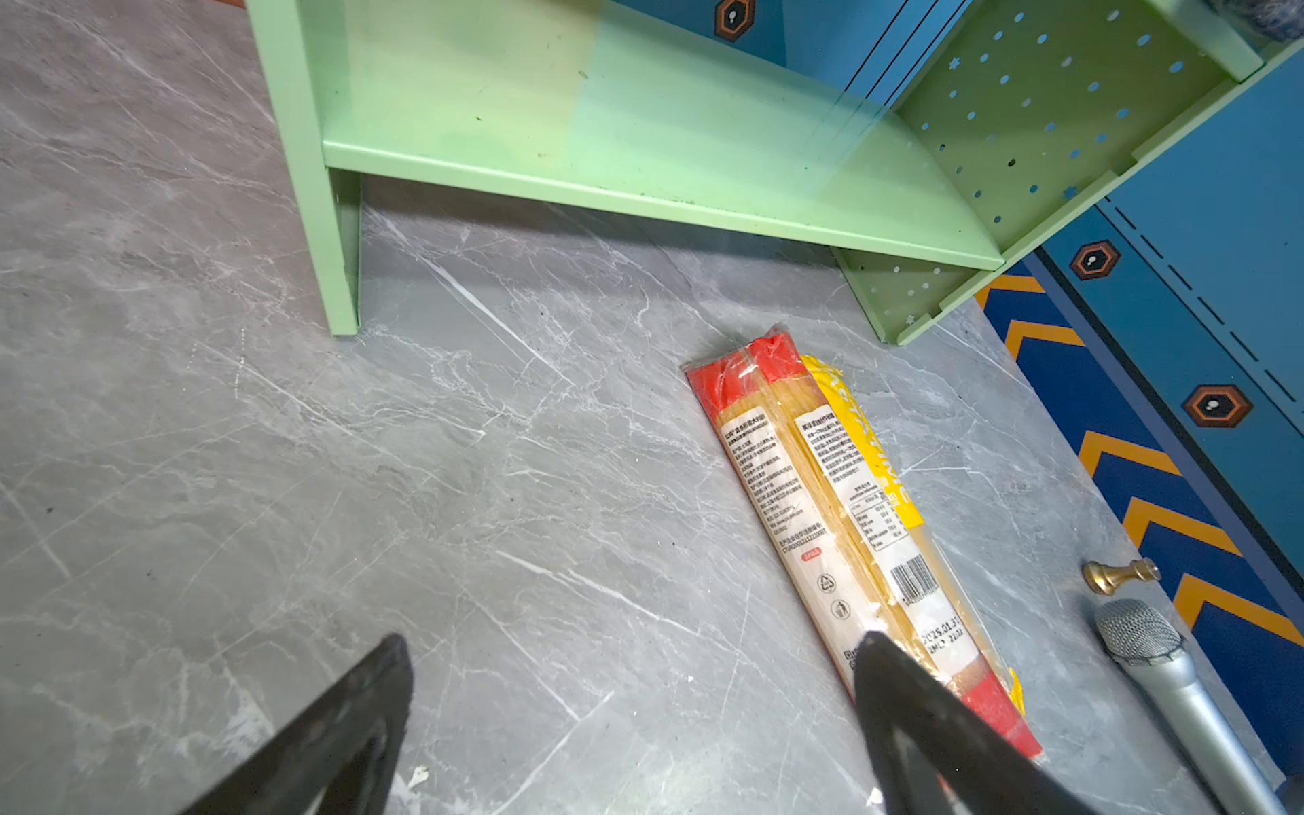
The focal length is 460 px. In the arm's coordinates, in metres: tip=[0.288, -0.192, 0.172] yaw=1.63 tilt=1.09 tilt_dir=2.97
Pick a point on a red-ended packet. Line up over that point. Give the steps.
Red-ended packet: pixel (776, 479)
Where the gripper would land: (497, 698)
Offset right in the image ≈ 0.162 m
Offset up in the image ≈ 0.117 m
Image right, in the arm's axes = (cos(yaw), sin(yaw)) = (cos(1.63), sin(1.63)) = (-0.059, 0.998)
Image up, in the arm's axes = (-sin(yaw), cos(yaw)) = (-0.998, -0.059)
Move = offset right · image right + offset up · image up = 0.162 · (-0.059, 0.998) + 0.117 · (-0.998, -0.059) = (-0.126, 0.155) m
Goal = tip + move = (0.288, -0.192) + (-0.126, 0.155) = (0.162, -0.037) m
Length of the move = √((-0.126)² + 0.155²) = 0.200 m
Lined up already (within 0.02 m)? 0.200 ≥ 0.02, so no
